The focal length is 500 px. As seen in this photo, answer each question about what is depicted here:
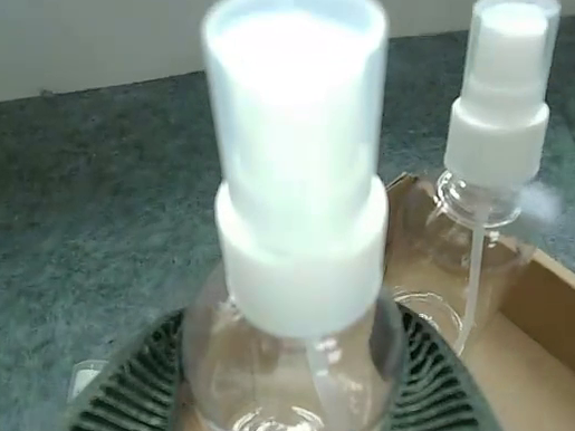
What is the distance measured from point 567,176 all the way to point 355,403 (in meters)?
0.232

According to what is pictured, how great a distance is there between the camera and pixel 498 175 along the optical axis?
0.415 ft

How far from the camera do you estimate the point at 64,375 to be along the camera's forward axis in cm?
21.6

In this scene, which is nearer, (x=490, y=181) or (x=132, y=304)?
(x=490, y=181)

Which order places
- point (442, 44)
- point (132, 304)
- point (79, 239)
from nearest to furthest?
point (132, 304), point (79, 239), point (442, 44)

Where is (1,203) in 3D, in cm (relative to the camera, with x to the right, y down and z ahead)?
(-15.5, -0.6, 27.4)

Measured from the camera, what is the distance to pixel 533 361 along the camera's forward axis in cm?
21.3

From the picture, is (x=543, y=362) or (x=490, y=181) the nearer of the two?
(x=490, y=181)

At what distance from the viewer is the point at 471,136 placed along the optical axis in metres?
0.123

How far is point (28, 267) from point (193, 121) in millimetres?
126

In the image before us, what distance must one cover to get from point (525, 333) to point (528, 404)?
0.102 ft

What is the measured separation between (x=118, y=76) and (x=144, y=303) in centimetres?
16.9

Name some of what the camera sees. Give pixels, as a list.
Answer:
- capped bottle [294,226]

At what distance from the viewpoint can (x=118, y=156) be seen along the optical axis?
29.5 centimetres

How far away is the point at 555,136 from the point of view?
0.976 feet

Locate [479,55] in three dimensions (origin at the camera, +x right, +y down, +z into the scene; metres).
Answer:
(0.042, -0.035, 0.111)

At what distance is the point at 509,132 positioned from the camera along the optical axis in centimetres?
11.6

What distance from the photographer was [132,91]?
33.1 centimetres
